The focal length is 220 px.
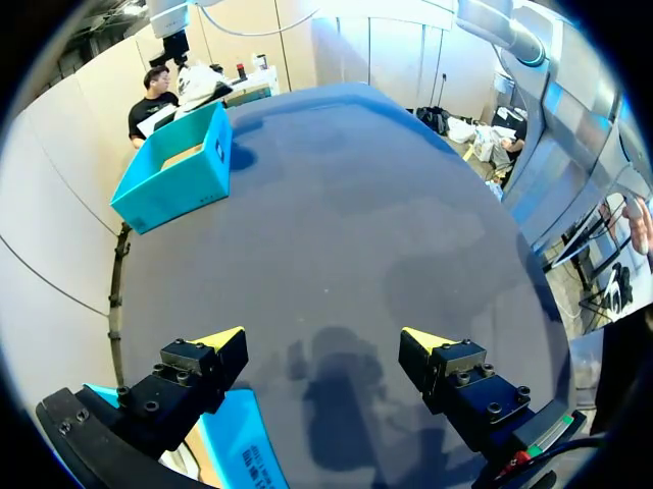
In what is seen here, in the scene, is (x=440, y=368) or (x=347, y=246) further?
(x=347, y=246)

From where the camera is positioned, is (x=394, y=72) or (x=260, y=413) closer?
(x=260, y=413)

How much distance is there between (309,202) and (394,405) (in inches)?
15.66

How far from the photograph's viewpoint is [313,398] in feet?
0.83

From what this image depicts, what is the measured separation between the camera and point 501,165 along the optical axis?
1.50 m

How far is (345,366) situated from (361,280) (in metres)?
0.14

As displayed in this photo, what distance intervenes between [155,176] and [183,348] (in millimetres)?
444

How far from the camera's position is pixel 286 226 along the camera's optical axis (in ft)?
1.33

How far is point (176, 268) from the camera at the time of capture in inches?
14.83

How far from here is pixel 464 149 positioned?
5.824 ft

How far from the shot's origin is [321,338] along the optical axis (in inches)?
11.78

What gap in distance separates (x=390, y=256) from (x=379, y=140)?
14.57 inches

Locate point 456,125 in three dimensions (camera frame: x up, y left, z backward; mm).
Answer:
(1353, -1441, -1745)

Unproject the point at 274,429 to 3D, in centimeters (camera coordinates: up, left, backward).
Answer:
(-26.4, 7.3, -22.8)

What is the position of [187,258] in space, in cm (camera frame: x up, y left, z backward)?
(-1.8, 28.7, -38.7)

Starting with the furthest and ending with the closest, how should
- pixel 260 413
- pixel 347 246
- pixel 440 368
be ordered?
pixel 347 246 > pixel 260 413 > pixel 440 368

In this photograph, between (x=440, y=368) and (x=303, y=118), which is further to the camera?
(x=303, y=118)

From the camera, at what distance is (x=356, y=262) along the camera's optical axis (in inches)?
14.08

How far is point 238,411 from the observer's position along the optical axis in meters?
0.24

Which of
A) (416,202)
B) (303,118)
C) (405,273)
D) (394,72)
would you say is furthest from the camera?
(394,72)

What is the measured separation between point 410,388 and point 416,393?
0.01 meters

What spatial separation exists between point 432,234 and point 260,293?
0.33m

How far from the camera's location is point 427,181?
44.6 centimetres
